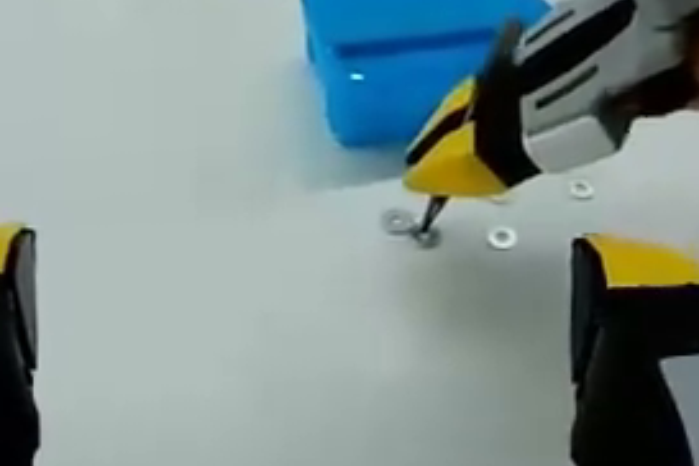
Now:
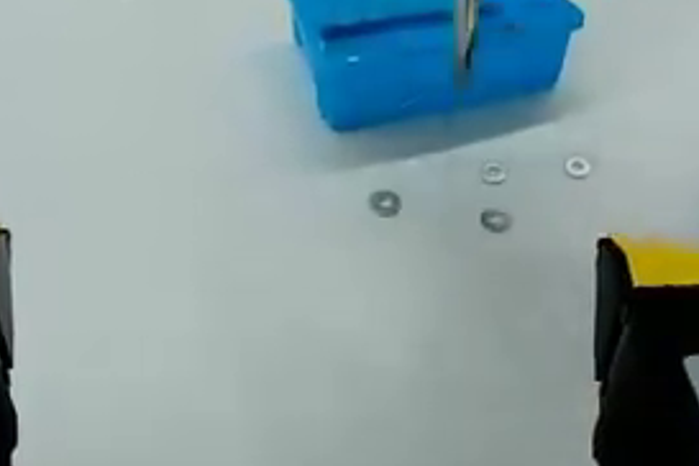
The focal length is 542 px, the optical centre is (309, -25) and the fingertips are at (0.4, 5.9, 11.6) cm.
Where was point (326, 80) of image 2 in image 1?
[336, 98]
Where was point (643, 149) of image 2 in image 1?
[645, 173]
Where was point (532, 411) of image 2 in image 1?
[531, 423]
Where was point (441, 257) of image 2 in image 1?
[448, 273]
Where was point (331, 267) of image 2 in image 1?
[340, 280]
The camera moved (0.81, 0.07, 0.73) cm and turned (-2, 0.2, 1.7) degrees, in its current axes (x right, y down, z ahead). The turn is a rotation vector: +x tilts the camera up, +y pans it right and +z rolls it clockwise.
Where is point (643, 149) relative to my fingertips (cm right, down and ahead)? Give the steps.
Same point in image 1: (645, 173)
Lens distortion: too large to triangulate
Estimated depth ≈ 26.4 cm
Right of the camera ≈ 19.7 cm
Down from the camera ≈ 10.3 cm
Offset = (right, down, depth) - fingertips = (19.7, 10.3, 26.4) - (0.4, 5.9, 11.6) = (19.3, 4.4, 14.8) cm
Between the fingers? no
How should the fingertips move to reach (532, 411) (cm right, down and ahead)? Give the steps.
Same point in image 1: (531, 423)
Lens distortion: too large to triangulate
Estimated depth ≈ 14.5 cm
Right of the camera ≈ 8.6 cm
Down from the camera ≈ 16.8 cm
Offset = (right, down, depth) - fingertips = (8.6, 16.8, 14.5) - (0.4, 5.9, 11.6) = (8.2, 10.9, 2.9) cm
Between the fingers? no
